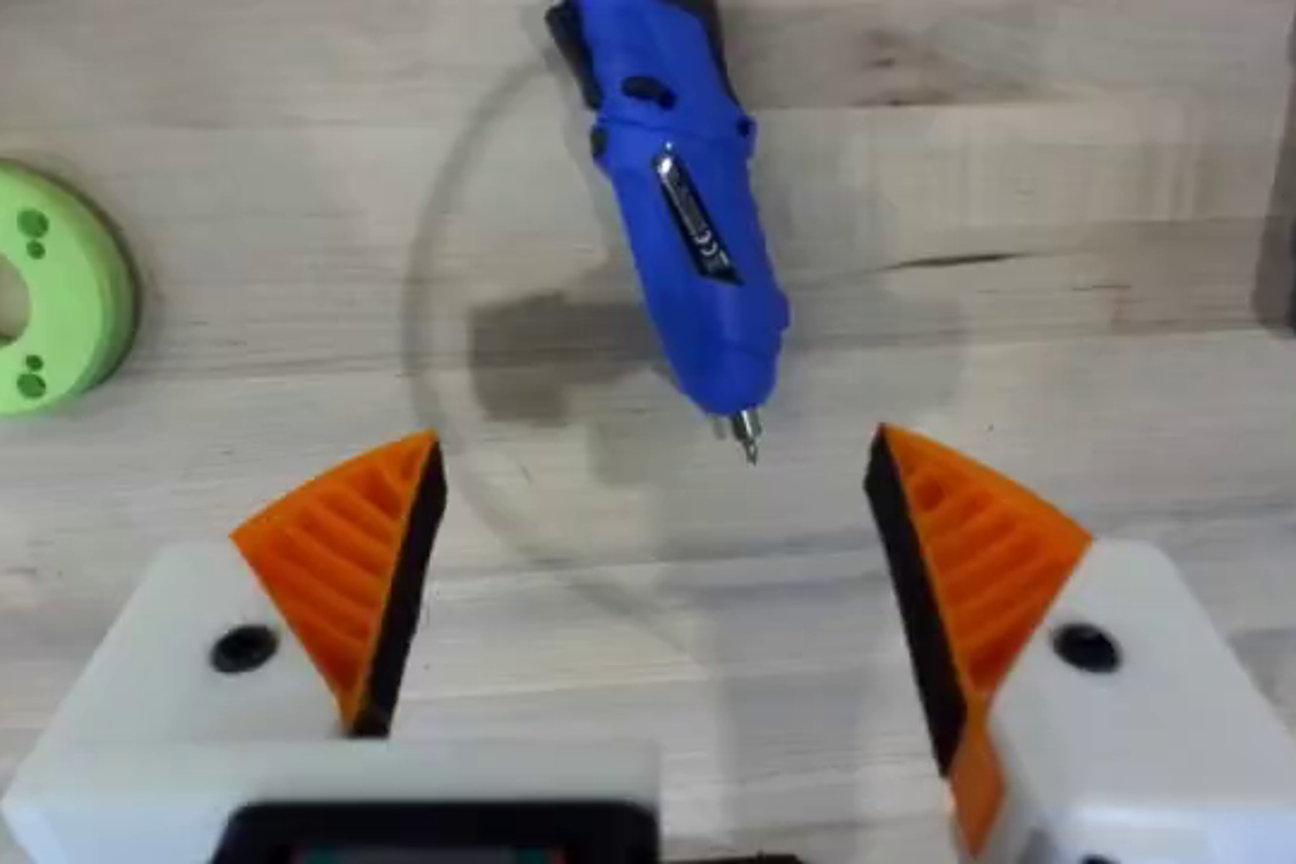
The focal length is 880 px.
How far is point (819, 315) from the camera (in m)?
0.347
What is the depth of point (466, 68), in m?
0.313
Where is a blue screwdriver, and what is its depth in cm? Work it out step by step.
Location: (639, 46)
Edge pixels: (630, 241), (753, 198)
Apparent size = sqrt((753 - 630)^2 + (241 - 198)^2) = 130 px
Actual size: about 4.4 cm
Distance = focal length * actual size / apparent size = 880 * 4.4 / 130 = 29.8 cm
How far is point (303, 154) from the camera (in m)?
0.317
